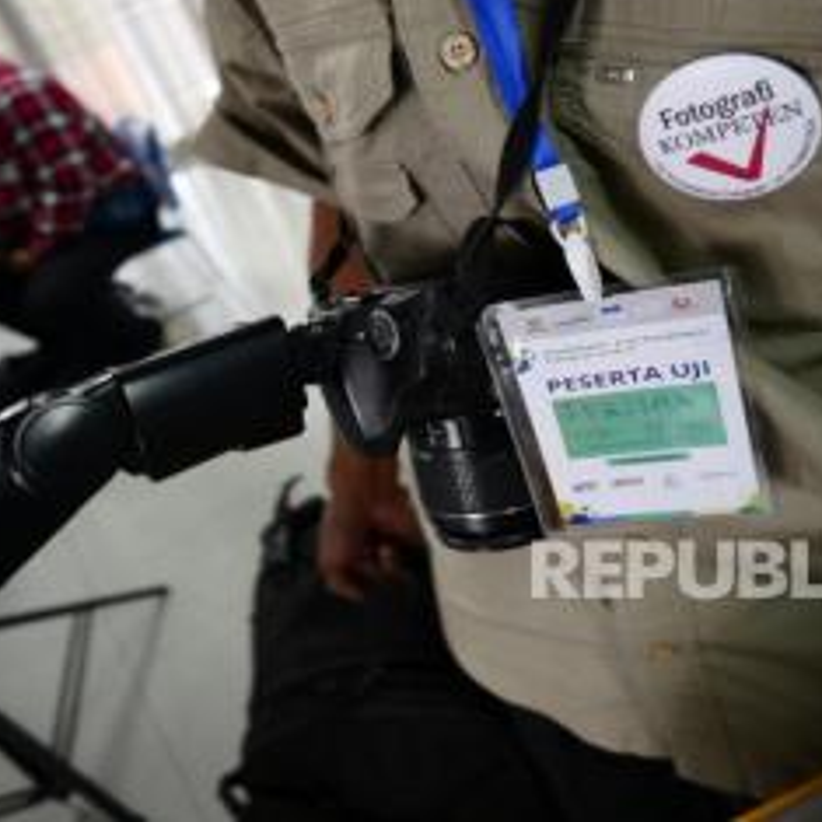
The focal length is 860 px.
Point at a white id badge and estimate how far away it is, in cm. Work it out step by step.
Location: (627, 404)
Endpoints: (480, 320), (767, 494)
Apparent size = √((767 − 480)² + (494 − 320)²) = 336 px
Physical size ≈ 13.8 cm
Distance from the camera = focal length × physical size / apparent size = 860 × 13.8 / 336 = 35.3 cm
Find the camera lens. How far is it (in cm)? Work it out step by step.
Location: (473, 484)
Endpoints: (431, 421), (512, 543)
Apparent size = √((512 − 431)² + (543 − 421)²) = 146 px
Physical size ≈ 6.4 cm
Distance from the camera = focal length × physical size / apparent size = 860 × 6.4 / 146 = 37.7 cm
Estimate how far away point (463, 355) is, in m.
0.348
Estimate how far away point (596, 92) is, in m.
0.336
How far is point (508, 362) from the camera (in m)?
0.355
